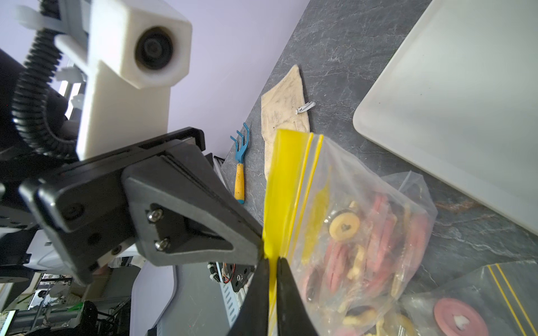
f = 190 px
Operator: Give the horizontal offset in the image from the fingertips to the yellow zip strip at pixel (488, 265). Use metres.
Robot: The TCP must translate sideways to align with the yellow zip strip at pixel (488, 265), by 0.192 m to the right.
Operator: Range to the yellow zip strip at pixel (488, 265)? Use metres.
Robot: The distance between the lens and the yellow zip strip at pixel (488, 265) is 0.166 m.
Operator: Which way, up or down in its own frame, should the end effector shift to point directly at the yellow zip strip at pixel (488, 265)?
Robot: For pointing at the yellow zip strip at pixel (488, 265), the required vertical shift in the end effector's frame is down.
